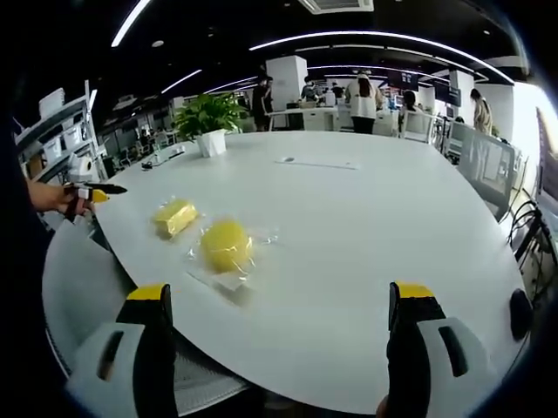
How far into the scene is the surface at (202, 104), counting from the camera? 71.0 cm
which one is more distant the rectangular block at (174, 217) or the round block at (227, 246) The rectangular block
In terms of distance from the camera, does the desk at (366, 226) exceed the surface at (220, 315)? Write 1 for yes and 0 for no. 1
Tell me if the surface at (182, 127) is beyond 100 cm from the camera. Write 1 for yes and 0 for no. 0
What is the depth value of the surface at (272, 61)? 411.8 cm
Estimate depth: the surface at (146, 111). 428.4 cm
